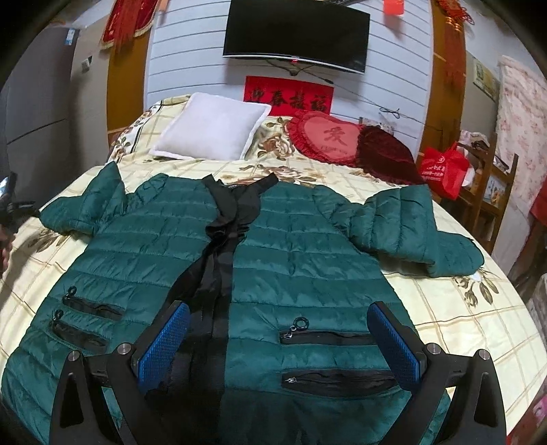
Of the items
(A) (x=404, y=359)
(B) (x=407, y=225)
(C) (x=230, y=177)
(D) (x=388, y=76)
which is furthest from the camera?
(D) (x=388, y=76)

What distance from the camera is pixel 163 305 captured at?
0.541 feet

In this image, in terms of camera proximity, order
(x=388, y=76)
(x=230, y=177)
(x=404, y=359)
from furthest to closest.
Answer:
(x=388, y=76) → (x=230, y=177) → (x=404, y=359)

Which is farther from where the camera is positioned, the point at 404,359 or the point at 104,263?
the point at 104,263

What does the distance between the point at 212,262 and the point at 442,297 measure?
1.086ft

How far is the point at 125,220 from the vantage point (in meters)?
0.28

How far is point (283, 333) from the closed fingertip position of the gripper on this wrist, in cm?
5.0

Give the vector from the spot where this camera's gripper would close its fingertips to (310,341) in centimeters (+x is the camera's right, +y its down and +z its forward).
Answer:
(2.7, 4.2, 2.5)

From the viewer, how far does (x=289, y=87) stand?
88.0 centimetres

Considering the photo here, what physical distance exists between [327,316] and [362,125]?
1.12m

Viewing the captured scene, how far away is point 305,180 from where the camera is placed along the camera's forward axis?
569 millimetres

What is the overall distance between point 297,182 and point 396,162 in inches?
28.98

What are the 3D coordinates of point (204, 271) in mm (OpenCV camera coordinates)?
(-75, 31, 212)

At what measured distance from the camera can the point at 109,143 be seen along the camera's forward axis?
96.0 centimetres

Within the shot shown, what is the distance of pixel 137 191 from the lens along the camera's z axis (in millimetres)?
362

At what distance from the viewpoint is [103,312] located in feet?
0.49

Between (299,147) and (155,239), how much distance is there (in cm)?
87.2

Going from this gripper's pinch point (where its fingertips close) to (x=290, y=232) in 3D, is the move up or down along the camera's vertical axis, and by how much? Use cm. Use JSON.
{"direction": "up", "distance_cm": 4.8}

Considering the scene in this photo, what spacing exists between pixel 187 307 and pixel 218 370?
0.06 metres

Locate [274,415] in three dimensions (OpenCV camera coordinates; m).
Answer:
(-0.001, 0.112, 0.103)

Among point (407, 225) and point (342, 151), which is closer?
point (407, 225)

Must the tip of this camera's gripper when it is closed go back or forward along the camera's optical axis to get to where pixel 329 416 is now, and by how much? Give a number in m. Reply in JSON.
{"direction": "back", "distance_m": 0.027}

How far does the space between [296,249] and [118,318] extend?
0.21 m

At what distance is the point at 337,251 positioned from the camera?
0.26 m

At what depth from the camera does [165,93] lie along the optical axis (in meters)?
0.86

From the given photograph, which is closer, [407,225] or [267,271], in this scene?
[267,271]

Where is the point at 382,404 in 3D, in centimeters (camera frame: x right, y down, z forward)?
(7.8, 11.8, 10.4)
